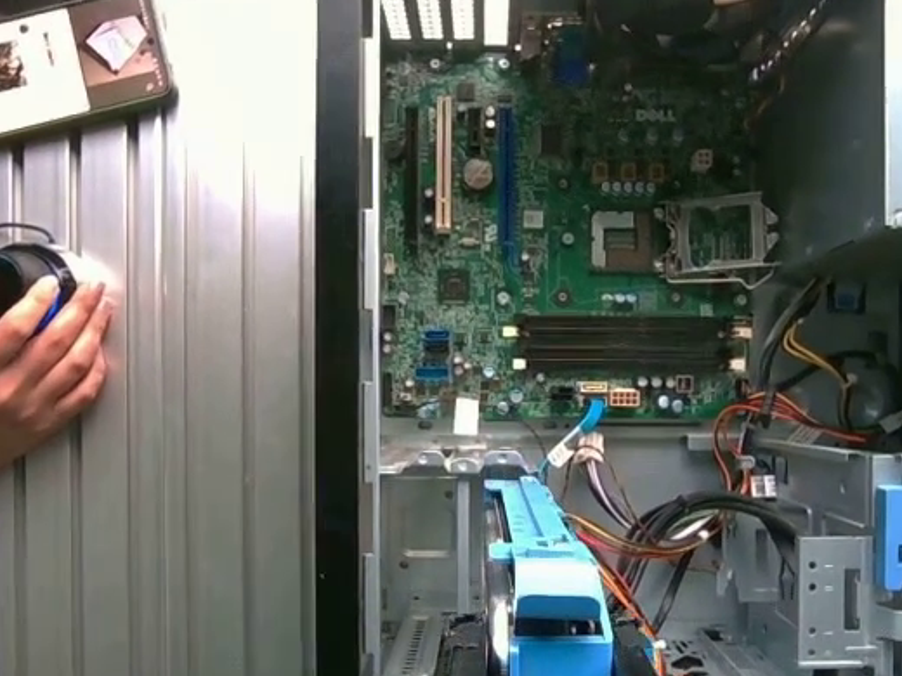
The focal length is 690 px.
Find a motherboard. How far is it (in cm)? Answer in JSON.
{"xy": [575, 226], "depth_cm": 45.2}
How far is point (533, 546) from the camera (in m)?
0.173
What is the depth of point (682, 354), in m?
0.448
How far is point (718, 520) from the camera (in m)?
0.418
